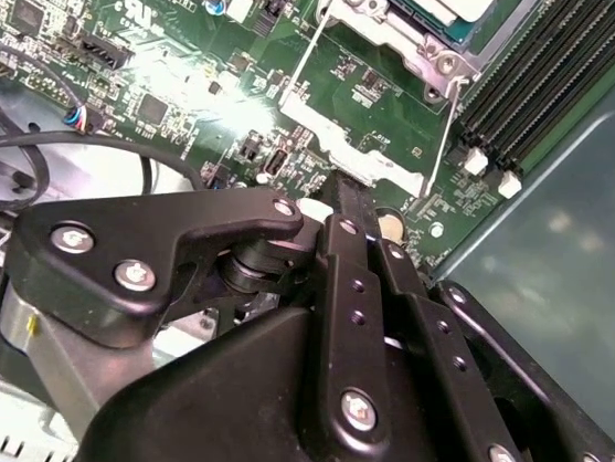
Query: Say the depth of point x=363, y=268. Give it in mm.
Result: Looks like 113 mm.
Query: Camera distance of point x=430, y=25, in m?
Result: Looks like 0.172 m.
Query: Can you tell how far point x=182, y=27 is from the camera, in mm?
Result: Estimated at 178 mm.
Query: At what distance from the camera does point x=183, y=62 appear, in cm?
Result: Roughly 18.5 cm from the viewpoint.
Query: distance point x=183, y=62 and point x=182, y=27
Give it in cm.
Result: approx 1.4 cm
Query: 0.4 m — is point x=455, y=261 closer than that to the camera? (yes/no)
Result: Yes.
